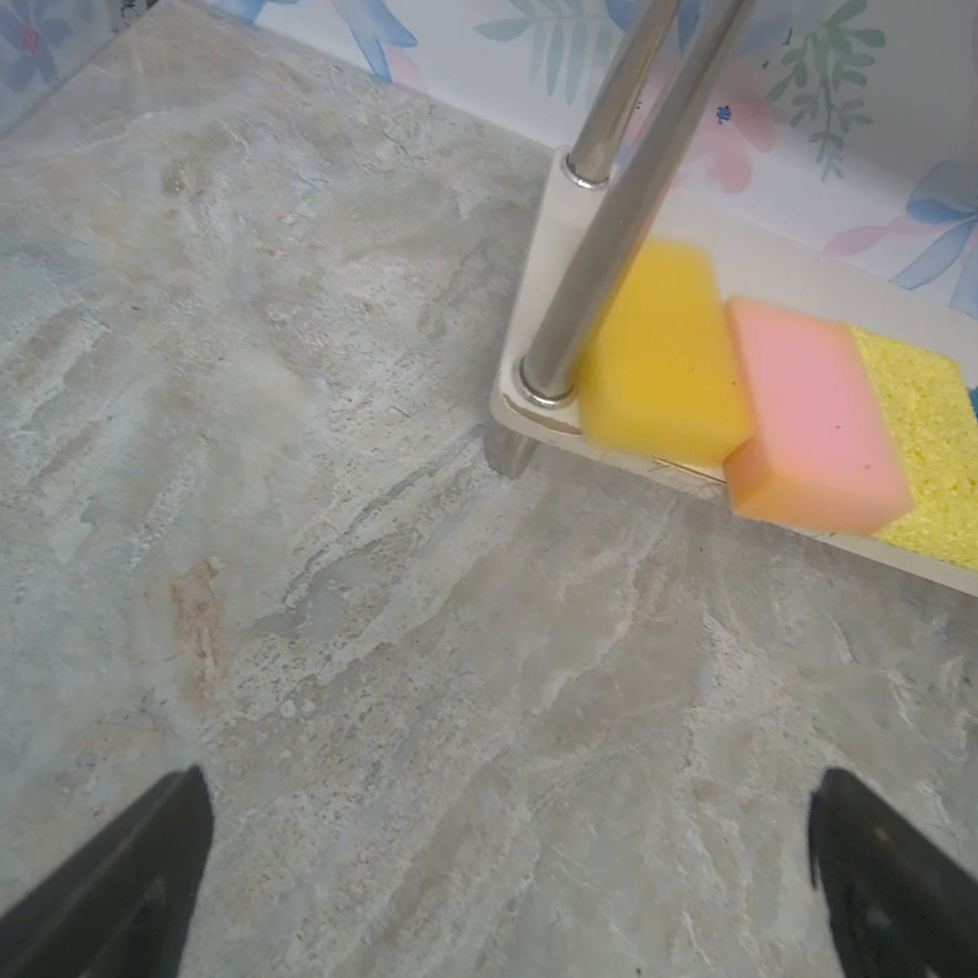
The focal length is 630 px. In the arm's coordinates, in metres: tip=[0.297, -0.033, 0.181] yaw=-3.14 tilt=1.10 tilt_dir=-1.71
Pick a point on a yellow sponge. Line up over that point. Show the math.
Yellow sponge: at (662, 403)
Spot straight below the gripper: (371, 874)
Gap right in the image ≈ 0.089 m
Gap up in the image ≈ 0.148 m
Image right, in the arm's axes = (cos(yaw), sin(yaw)) = (cos(-3.14), sin(-3.14)) = (-1.000, -0.002)
Image up, in the arm's axes = (-sin(yaw), cos(yaw)) = (0.002, -1.000)
Move = gap right × image right + gap up × image up = 0.089 × (-1.000, -0.002) + 0.148 × (0.002, -1.000) = (-0.089, -0.148) m
New position = tip + move = (0.297, -0.033) + (-0.089, -0.148) = (0.208, -0.181) m
Distance to move = √((-0.089)² + (-0.148)²) = 0.173 m
Lined up before moving (within 0.02 m)? 0.173 ≥ 0.02, so no
